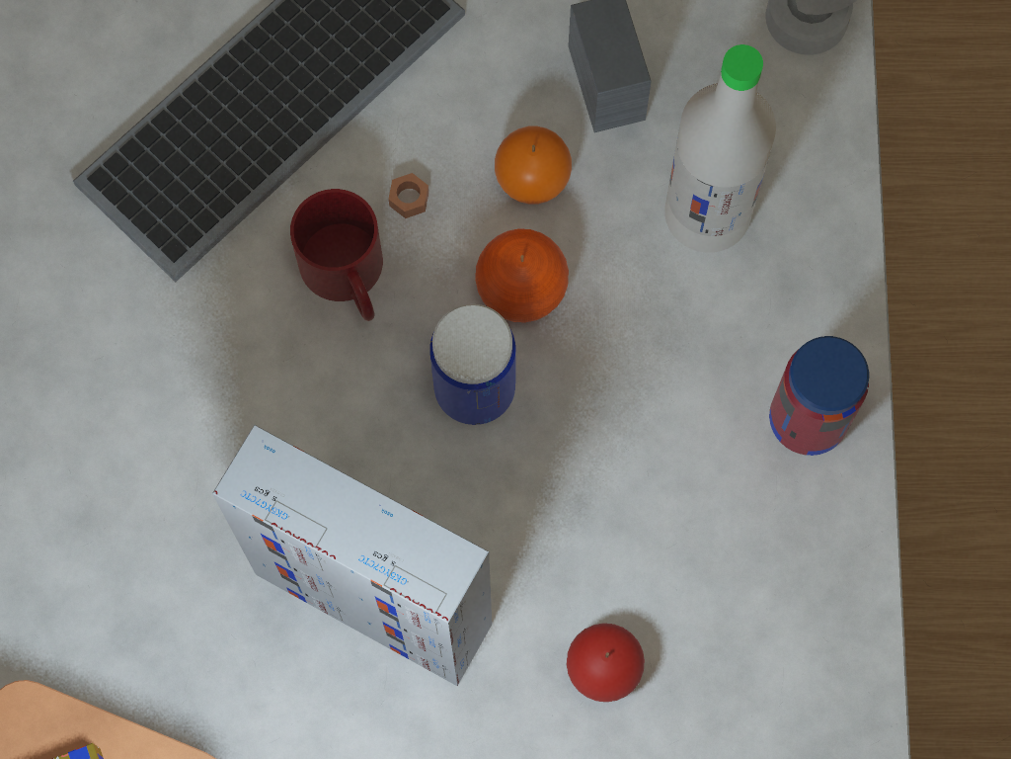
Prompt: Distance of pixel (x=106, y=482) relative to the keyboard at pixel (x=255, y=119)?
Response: 35 cm.

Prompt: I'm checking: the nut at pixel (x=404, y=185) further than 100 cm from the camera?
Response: Yes.

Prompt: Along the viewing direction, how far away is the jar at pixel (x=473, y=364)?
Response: 173 cm.

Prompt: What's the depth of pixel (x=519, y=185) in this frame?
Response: 186 cm.

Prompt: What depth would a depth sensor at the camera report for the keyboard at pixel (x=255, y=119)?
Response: 191 cm.

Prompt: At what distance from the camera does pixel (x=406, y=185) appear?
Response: 190 cm.

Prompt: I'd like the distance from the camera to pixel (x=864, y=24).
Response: 195 cm.

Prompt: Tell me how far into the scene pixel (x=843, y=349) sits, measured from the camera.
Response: 172 cm.

